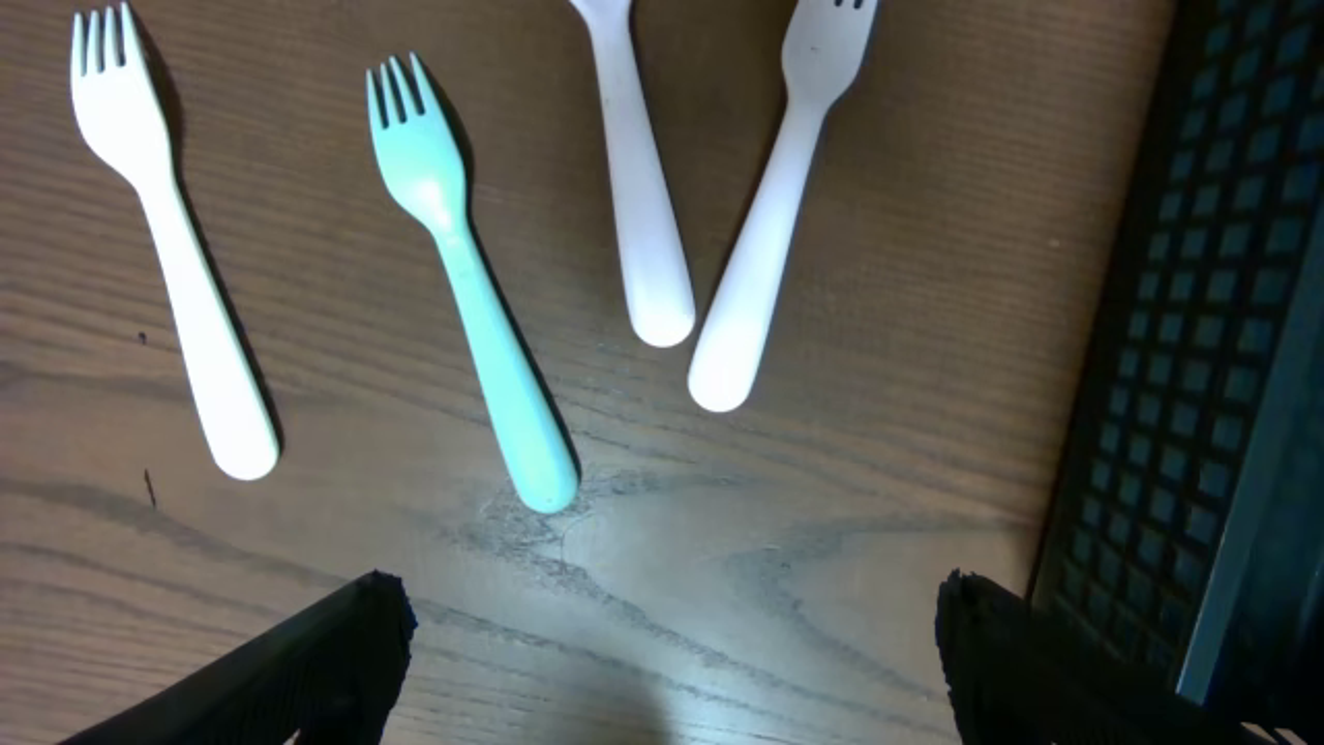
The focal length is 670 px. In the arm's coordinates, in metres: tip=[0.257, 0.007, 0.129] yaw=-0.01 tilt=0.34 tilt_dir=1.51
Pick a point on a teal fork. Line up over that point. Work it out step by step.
Teal fork: at (420, 162)
Spot straight below the gripper: (658, 423)
Error right in the image ≈ -0.077 m
Error up in the image ≈ 0.086 m
Image right, in the arm's axes = (cos(yaw), sin(yaw)) = (cos(-0.01), sin(-0.01)) = (1.000, -0.010)
Image up, in the arm's axes = (-sin(yaw), cos(yaw)) = (0.010, 1.000)
Move = error right × image right + error up × image up = -0.077 × (1.000, -0.010) + 0.086 × (0.010, 1.000) = (-0.076, 0.087) m
Target = tip + move = (0.257, 0.007) + (-0.076, 0.087) = (0.181, 0.094) m
Distance to move = √((-0.076)² + 0.087²) = 0.116 m
Lined up before moving (within 0.02 m)? 0.116 ≥ 0.02, so no
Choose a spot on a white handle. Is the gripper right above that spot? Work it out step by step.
White handle: at (725, 369)
Spot straight below the gripper: (658, 423)
Error right in the image ≈ 0.022 m
Error up in the image ≈ 0.019 m
Image right, in the arm's axes = (cos(yaw), sin(yaw)) = (cos(-0.01), sin(-0.01)) = (1.000, -0.010)
Image up, in the arm's axes = (-sin(yaw), cos(yaw)) = (0.010, 1.000)
Move = error right × image right + error up × image up = 0.022 × (1.000, -0.010) + 0.019 × (0.010, 1.000) = (0.022, 0.019) m
Target = tip + move = (0.257, 0.007) + (0.022, 0.019) = (0.279, 0.026) m
Distance to move = √(0.022² + 0.019²) = 0.029 m
Lined up (within 0.02 m)? 0.029 ≥ 0.02, so no
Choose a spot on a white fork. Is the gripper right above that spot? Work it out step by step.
White fork: at (116, 110)
Spot straight below the gripper: (658, 423)
Error right in the image ≈ -0.174 m
Error up in the image ≈ 0.102 m
Image right, in the arm's axes = (cos(yaw), sin(yaw)) = (cos(-0.01), sin(-0.01)) = (1.000, -0.010)
Image up, in the arm's axes = (-sin(yaw), cos(yaw)) = (0.010, 1.000)
Move = error right × image right + error up × image up = -0.174 × (1.000, -0.010) + 0.102 × (0.010, 1.000) = (-0.173, 0.104) m
Target = tip + move = (0.257, 0.007) + (-0.173, 0.104) = (0.084, 0.111) m
Distance to move = √((-0.173)² + 0.104²) = 0.202 m
Lined up (within 0.02 m)? 0.202 ≥ 0.02, so no
